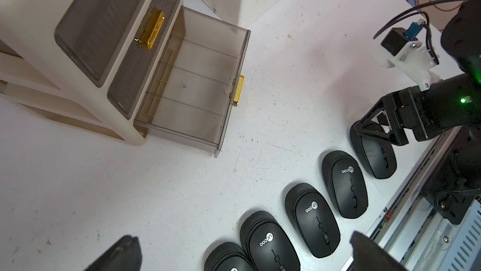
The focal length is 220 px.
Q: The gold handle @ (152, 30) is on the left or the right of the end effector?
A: Left.
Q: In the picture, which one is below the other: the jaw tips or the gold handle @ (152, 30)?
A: The jaw tips.
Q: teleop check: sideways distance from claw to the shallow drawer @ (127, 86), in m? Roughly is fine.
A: 0.12 metres to the left.
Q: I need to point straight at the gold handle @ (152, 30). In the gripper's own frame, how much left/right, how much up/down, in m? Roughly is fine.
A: 0.10 metres to the left, then 0.06 metres up.
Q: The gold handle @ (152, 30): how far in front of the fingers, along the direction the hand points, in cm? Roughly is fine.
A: Approx. 20 centimetres.
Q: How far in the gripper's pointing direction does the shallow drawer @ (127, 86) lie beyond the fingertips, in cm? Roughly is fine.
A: Approx. 17 centimetres.
